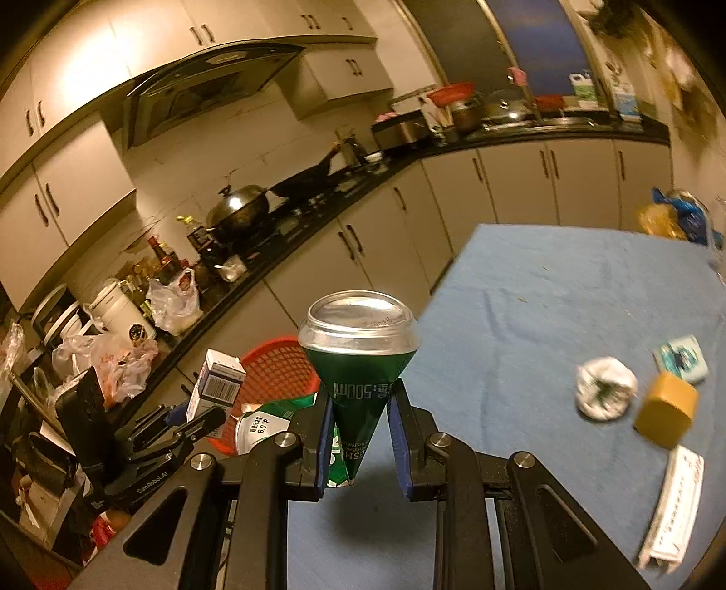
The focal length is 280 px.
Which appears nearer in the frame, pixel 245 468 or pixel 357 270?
pixel 245 468

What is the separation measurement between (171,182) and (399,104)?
1645 mm

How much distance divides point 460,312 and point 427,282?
47.78 inches

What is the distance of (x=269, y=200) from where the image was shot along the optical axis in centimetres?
133.1

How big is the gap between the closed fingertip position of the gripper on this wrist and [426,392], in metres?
0.210

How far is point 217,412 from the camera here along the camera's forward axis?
0.217 metres

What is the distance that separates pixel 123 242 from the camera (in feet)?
2.832

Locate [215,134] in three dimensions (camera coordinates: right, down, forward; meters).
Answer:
(-0.723, -0.911, 1.062)

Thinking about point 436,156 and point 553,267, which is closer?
point 553,267

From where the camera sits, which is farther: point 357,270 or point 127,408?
point 357,270

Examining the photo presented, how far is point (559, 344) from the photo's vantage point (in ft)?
0.889

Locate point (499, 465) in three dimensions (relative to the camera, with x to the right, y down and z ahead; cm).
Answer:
(4.3, 4.7, 6.8)

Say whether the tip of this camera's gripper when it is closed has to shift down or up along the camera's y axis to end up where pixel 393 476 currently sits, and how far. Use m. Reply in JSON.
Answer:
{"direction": "down", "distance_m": 0.130}

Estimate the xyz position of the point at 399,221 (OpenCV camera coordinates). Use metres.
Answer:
(0.204, -0.454, 1.309)

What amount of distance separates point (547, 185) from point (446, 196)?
0.604 meters

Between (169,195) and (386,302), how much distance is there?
134.6 centimetres

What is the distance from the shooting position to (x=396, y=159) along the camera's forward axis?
54.55 inches

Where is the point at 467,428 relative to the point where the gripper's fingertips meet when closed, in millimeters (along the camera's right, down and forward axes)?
(113, 83, 127)

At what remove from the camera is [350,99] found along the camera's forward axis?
1.415 metres

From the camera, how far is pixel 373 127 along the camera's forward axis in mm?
1368

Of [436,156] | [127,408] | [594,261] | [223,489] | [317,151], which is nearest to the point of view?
[223,489]

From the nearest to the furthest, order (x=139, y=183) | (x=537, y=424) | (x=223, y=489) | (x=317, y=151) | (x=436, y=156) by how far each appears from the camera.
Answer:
(x=223, y=489) → (x=537, y=424) → (x=139, y=183) → (x=436, y=156) → (x=317, y=151)

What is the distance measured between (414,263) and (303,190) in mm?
687

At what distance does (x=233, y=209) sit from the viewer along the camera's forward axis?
37.07 inches

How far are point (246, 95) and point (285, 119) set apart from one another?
297 millimetres

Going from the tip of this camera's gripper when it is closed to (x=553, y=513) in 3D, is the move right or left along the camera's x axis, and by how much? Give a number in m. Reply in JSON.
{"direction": "right", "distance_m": 0.049}

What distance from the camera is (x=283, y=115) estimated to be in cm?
130.9
